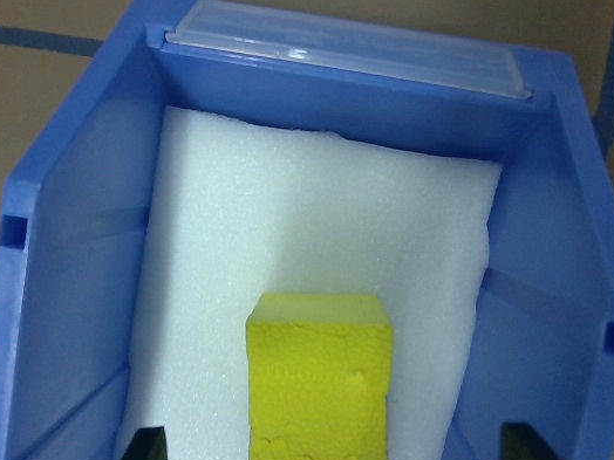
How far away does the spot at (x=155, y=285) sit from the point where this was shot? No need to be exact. Roughly 28 centimeters
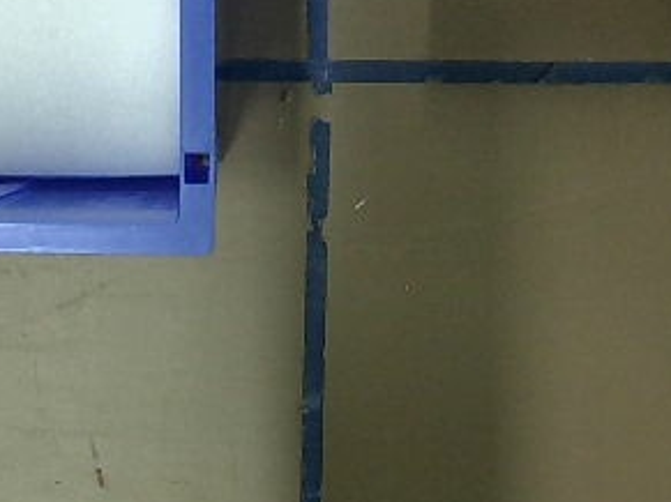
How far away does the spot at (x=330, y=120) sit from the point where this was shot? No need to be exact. Roughly 49 centimeters
